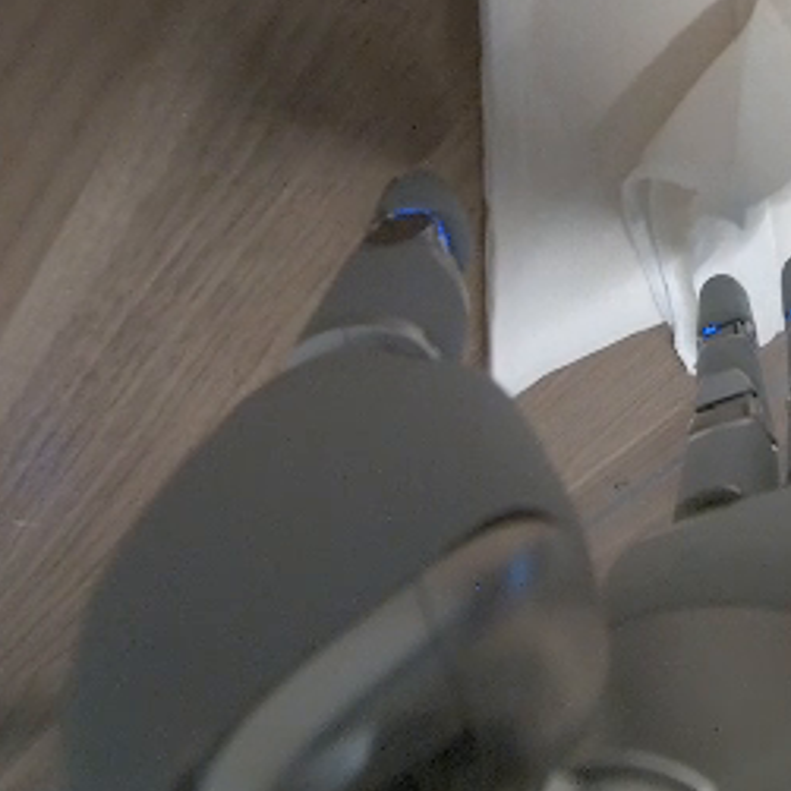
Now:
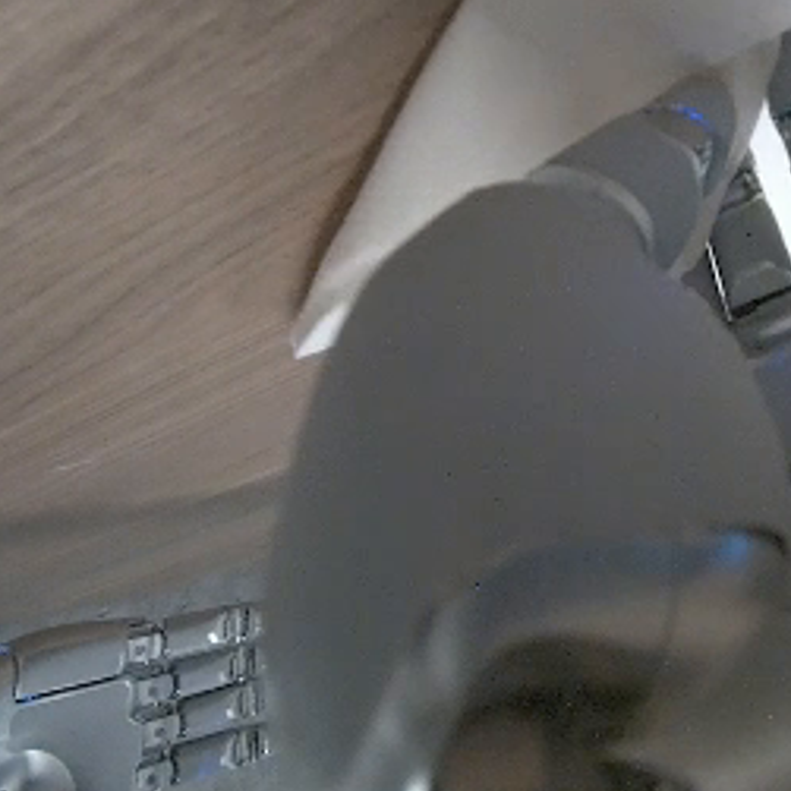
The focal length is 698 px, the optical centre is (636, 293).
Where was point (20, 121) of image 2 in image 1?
[220, 147]
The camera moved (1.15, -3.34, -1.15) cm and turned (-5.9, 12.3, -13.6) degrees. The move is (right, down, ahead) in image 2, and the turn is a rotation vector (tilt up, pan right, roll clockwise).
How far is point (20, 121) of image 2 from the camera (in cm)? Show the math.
Same point in image 1: (220, 147)
Lens distortion: small, but non-square pixels can throw off triangulation
Depth ≈ 12.7 cm
